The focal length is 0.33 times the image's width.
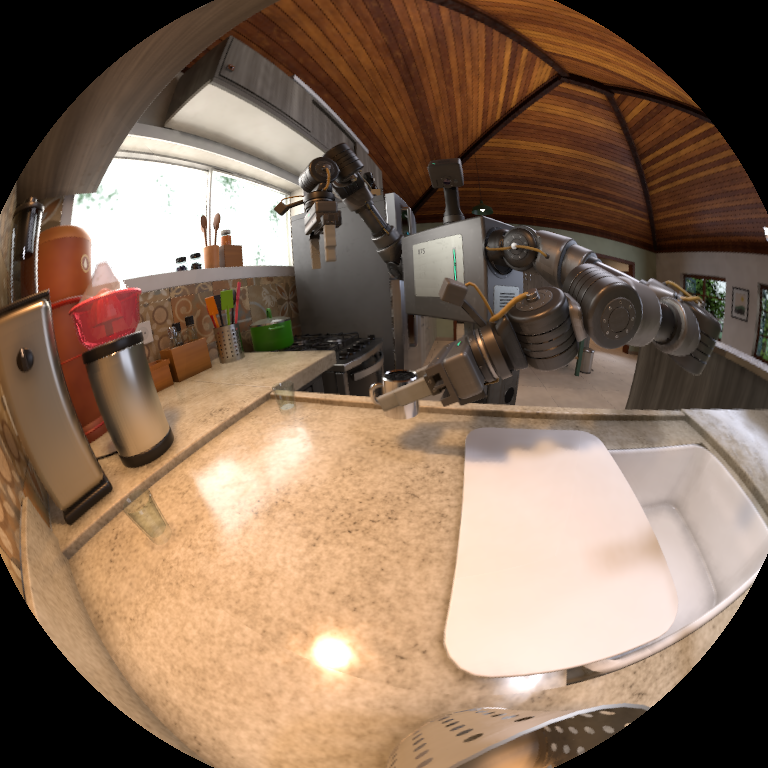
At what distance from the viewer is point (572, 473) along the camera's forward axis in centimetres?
25.2

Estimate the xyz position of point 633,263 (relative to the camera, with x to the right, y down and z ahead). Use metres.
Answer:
(5.587, -2.698, 3.199)

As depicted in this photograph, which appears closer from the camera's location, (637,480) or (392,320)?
(637,480)

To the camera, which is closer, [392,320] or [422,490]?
[422,490]

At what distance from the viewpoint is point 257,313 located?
1261 mm

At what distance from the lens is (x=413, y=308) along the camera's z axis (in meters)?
0.794

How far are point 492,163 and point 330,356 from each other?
443.6 centimetres

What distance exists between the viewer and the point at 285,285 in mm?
1466

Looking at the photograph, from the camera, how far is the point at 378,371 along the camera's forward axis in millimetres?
1317

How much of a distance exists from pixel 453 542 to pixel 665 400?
1.996m

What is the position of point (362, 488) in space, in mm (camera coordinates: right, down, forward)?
(-27, 129, 294)

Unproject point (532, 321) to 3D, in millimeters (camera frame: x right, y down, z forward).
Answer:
(143, -60, 209)

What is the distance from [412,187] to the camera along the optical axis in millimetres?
3313

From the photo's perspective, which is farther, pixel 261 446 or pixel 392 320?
pixel 392 320

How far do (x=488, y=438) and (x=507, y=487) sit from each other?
106mm

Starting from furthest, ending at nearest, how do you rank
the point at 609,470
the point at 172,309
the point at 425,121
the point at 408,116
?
the point at 425,121
the point at 408,116
the point at 172,309
the point at 609,470

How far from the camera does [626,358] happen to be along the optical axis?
3670mm

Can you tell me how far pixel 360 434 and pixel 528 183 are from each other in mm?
5090

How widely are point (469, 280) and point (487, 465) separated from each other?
0.447 metres

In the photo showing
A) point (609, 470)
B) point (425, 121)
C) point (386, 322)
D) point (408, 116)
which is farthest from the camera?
point (425, 121)

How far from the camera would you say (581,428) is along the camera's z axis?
0.353m

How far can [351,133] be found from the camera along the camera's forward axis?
1263mm

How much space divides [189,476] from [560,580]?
1.608 ft
